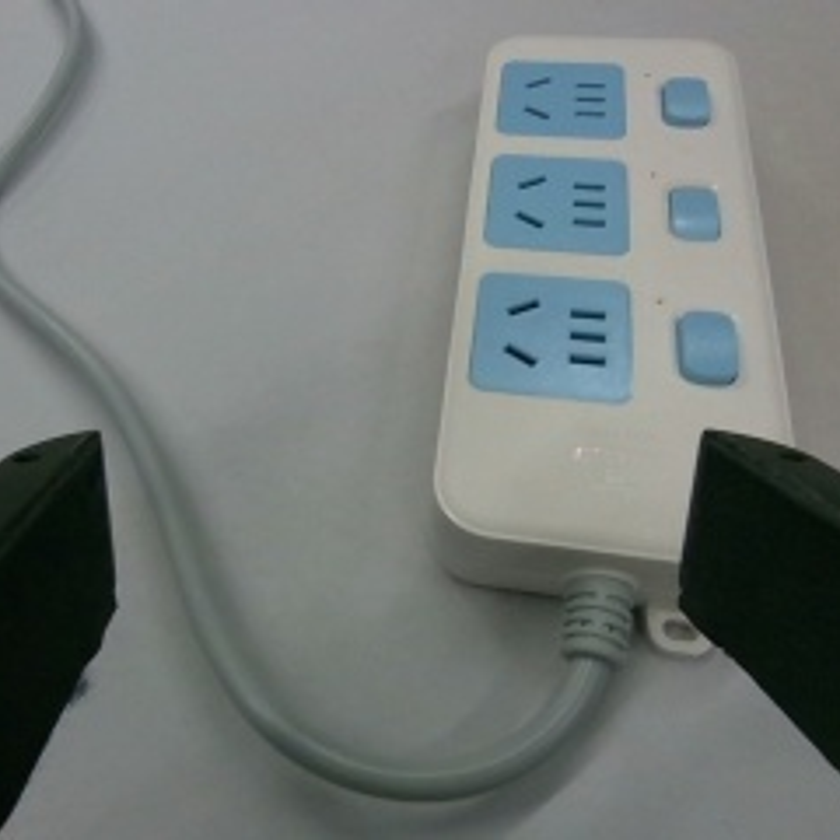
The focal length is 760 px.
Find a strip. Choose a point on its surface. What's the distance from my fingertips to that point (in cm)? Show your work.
Where the fingertips would meet: at (404, 470), depth: about 11.4 cm
Strip: at (586, 264), depth: about 18.3 cm
Forward = object depth - fingertip depth = 18.3 - 11.4 = 6.9 cm
Right of the fingertips: about 5.0 cm
Down from the fingertips: about -4.5 cm
Distance = sqrt(forward^2 + right^2 + down^2) = sqrt(6.9^2 + 5.0^2 + (-4.5)^2) = 9.6 cm
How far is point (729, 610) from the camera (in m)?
0.089
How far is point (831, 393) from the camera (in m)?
0.191
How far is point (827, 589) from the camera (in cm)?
7.5
